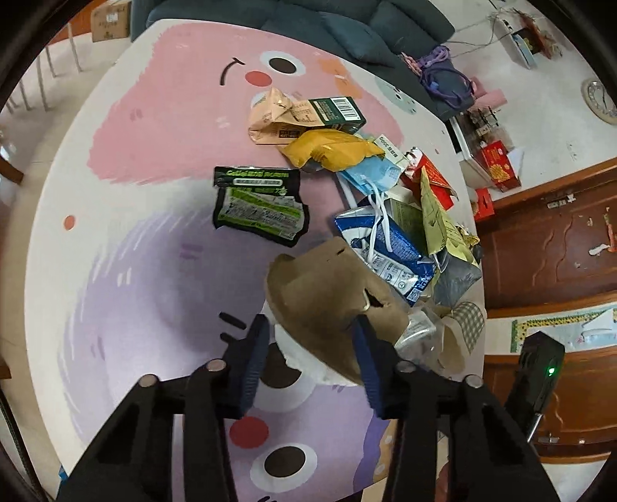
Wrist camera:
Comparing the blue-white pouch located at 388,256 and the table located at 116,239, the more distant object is the blue-white pouch.
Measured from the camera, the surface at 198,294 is 158 mm away.
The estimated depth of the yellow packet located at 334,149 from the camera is 162 mm.
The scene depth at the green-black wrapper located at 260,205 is 165 mm.
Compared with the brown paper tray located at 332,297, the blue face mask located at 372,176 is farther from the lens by 71 mm.
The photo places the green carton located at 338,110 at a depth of 193 mm.
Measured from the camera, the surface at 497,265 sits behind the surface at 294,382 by 1361 mm.
